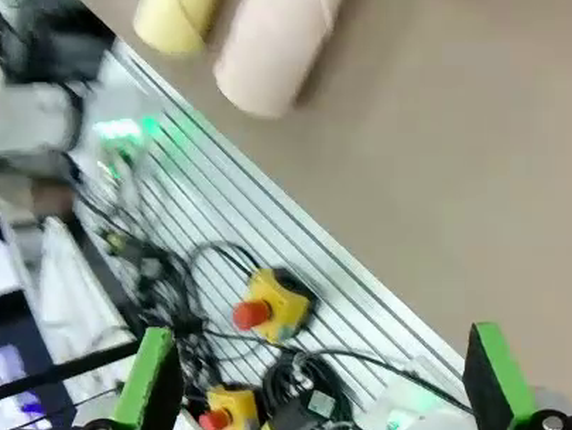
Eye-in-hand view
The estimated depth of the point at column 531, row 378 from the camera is 35 cm.
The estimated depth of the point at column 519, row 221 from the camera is 34 cm.
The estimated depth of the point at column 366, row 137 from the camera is 43 cm.
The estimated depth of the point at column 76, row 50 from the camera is 227 cm.
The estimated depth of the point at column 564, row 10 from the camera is 30 cm.
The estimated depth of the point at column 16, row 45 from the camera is 163 cm.
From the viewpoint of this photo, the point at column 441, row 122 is 38 cm away.
